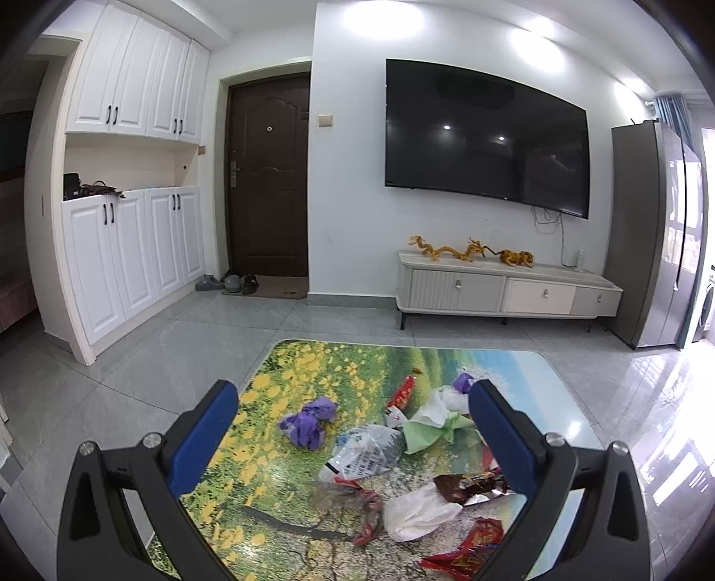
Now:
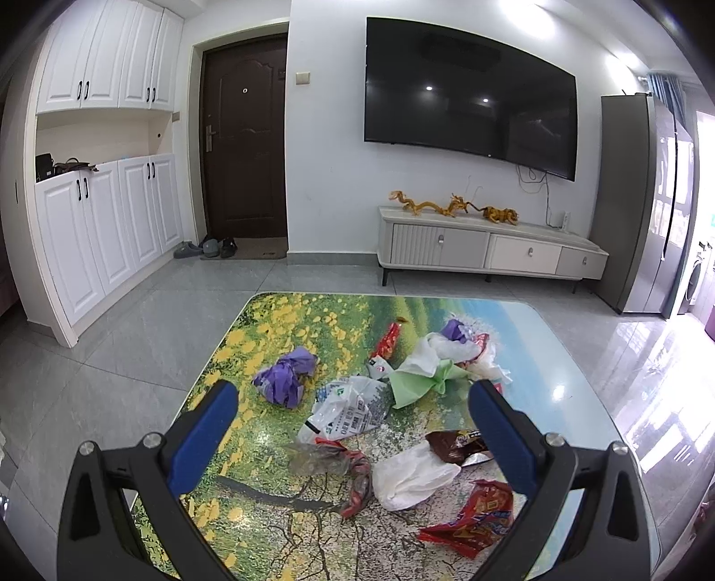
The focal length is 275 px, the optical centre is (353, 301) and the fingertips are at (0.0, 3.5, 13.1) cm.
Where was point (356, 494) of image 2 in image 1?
[368, 527]
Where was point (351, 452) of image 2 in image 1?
[366, 490]
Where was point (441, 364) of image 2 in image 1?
[450, 416]
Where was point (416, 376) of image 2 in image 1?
[427, 427]
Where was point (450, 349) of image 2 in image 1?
[459, 401]
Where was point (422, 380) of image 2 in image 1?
[432, 430]
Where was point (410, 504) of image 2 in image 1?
[416, 537]
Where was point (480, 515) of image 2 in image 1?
[475, 547]
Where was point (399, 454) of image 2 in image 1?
[408, 494]
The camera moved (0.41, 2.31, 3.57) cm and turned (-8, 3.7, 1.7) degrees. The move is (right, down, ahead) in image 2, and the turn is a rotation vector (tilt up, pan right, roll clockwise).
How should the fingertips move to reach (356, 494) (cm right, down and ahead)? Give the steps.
Same point in image 1: (368, 527)
Lens distortion: too large to triangulate
Depth ~ 19.3 cm
Right of the camera ~ 0.3 cm
Down from the camera ~ 16.6 cm
From the fingertips = (right, down, depth) - fingertips = (0.3, 16.6, 19.3) - (0.0, 3.5, 13.1) = (0.3, 13.1, 6.2) cm
Would closing now pinch that exact spot? no
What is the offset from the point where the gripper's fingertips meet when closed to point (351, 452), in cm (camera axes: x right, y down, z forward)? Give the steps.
Same point in image 1: (366, 490)
Lens distortion: too large to triangulate
Depth ~ 22.2 cm
Right of the camera ~ -0.2 cm
Down from the camera ~ 13.6 cm
From the fingertips = (right, down, depth) - fingertips = (-0.2, 13.6, 22.2) - (0.0, 3.5, 13.1) = (-0.2, 10.1, 9.1) cm
Would closing now pinch that exact spot? no
